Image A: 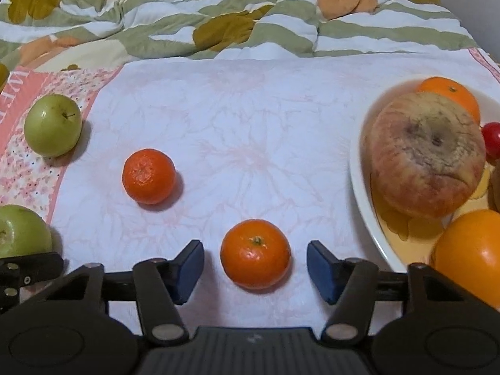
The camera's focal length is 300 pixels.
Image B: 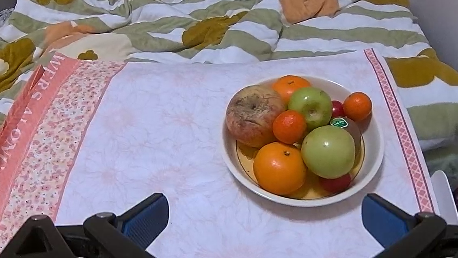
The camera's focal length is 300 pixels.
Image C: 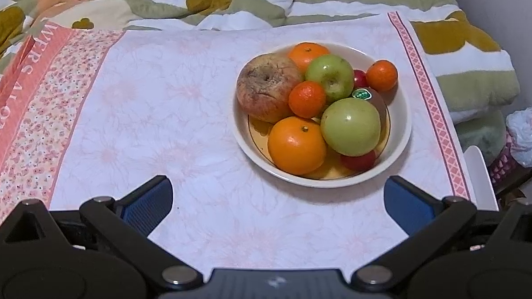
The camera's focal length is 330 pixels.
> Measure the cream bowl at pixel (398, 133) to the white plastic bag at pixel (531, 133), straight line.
I'd say 612 mm.
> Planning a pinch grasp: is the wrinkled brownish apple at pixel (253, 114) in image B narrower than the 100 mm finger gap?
yes
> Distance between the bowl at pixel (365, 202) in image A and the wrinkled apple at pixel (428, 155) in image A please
Close to 42 mm.
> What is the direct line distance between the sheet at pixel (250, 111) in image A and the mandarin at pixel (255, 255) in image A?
My estimate is 130 mm.
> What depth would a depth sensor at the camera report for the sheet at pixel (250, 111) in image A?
Roughly 236 mm.
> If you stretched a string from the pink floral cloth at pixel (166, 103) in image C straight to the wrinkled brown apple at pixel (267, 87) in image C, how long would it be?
Just about 152 mm.
